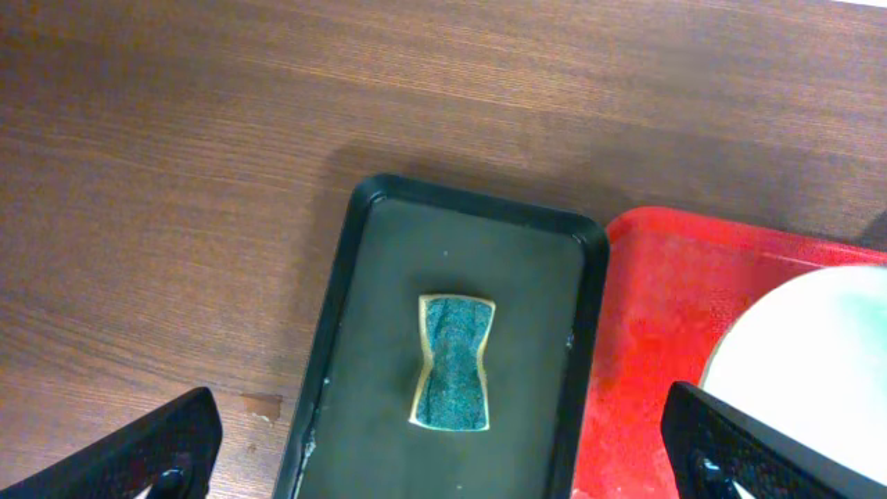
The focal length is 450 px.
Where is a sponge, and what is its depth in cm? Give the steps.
Location: (451, 408)
Edge pixels: (448, 430), (455, 296)
Apparent size = sqrt((455 - 448)**2 + (430 - 296)**2) = 134 px
Physical size ~ 9.1 cm
Depth = focal length * physical size / apparent size = 450 * 9.1 / 134 = 30.6 cm
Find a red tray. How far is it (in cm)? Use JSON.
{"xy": [697, 264], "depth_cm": 35.4}
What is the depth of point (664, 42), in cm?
39.5
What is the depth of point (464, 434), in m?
0.33
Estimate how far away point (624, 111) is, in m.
0.38
